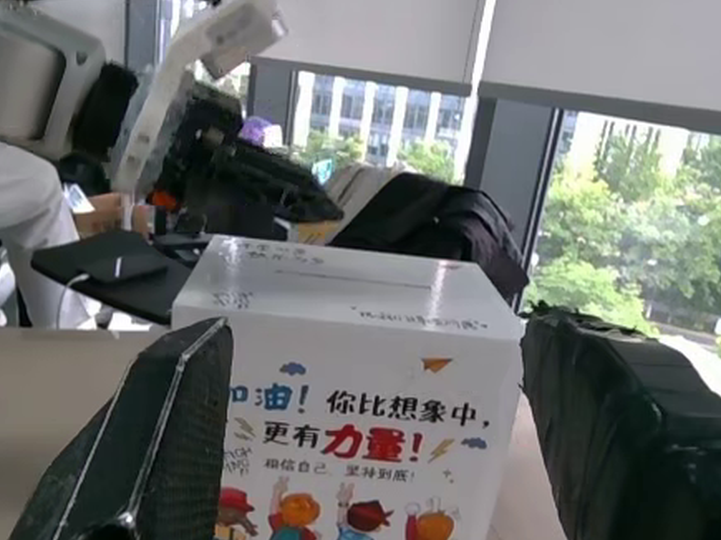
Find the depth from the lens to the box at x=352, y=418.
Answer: 12.1 inches
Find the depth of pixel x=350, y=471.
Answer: 12.2 inches
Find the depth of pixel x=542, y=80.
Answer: 34.8 inches
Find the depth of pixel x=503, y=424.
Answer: 12.1 inches
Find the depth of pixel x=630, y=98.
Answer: 30.5 inches
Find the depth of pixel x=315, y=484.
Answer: 12.3 inches
